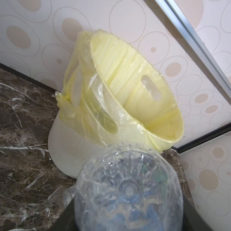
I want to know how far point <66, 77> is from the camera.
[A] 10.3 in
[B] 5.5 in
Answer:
[A]
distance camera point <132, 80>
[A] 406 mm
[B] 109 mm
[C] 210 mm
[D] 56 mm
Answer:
[A]
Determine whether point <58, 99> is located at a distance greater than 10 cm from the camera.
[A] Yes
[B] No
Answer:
[A]
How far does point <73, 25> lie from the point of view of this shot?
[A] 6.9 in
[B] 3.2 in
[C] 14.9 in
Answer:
[C]
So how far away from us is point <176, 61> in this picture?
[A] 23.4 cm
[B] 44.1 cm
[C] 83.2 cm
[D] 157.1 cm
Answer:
[B]
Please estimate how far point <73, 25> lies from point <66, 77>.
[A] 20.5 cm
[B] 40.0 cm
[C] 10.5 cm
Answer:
[A]
